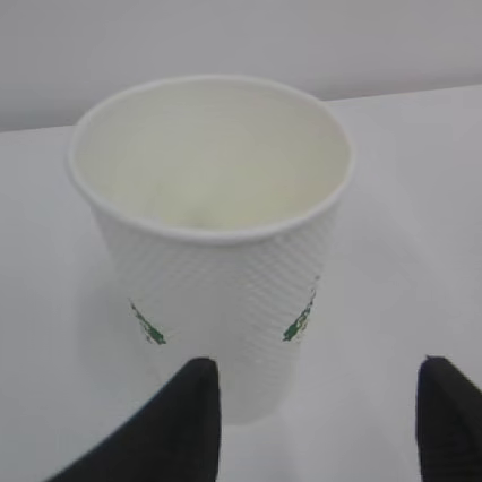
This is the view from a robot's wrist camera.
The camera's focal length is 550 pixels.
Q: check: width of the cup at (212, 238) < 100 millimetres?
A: yes
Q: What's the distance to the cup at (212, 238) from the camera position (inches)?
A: 5.3
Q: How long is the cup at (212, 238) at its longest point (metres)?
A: 0.102
